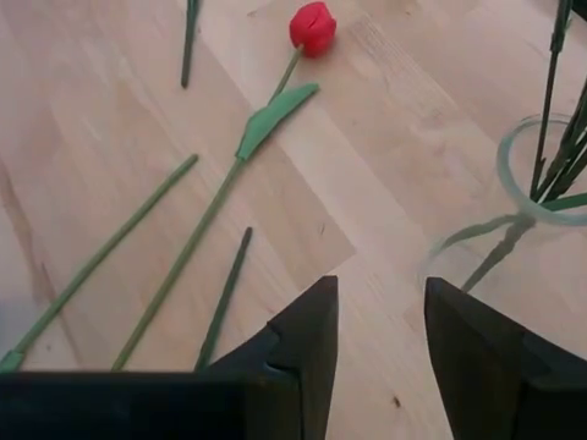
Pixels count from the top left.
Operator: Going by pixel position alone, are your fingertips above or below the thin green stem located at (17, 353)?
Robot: above
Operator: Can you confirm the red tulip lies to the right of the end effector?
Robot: no
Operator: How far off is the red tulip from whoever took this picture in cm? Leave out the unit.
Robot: 32
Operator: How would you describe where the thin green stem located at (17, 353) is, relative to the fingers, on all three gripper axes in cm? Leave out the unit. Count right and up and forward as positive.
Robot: -22, -11, 11
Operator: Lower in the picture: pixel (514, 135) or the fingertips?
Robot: the fingertips
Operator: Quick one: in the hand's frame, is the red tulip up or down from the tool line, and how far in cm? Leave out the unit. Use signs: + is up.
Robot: 9
